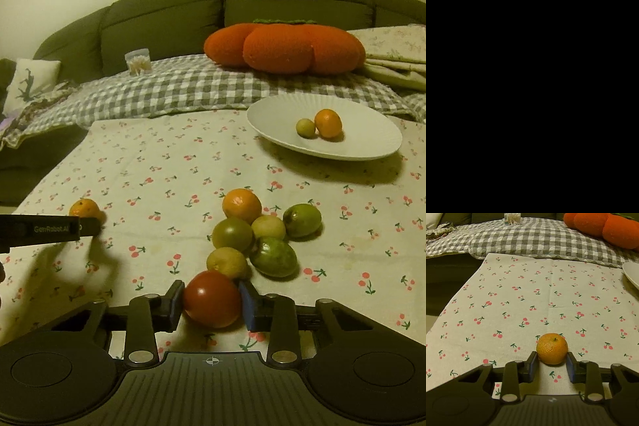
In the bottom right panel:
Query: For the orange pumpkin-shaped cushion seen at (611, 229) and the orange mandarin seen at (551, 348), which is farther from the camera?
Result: the orange pumpkin-shaped cushion
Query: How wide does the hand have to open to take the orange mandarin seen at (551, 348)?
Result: approximately 3.4 centimeters
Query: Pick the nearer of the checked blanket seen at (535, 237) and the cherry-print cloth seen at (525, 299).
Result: the cherry-print cloth
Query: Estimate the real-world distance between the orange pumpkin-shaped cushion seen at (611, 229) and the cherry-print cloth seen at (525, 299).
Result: approximately 32.4 centimeters
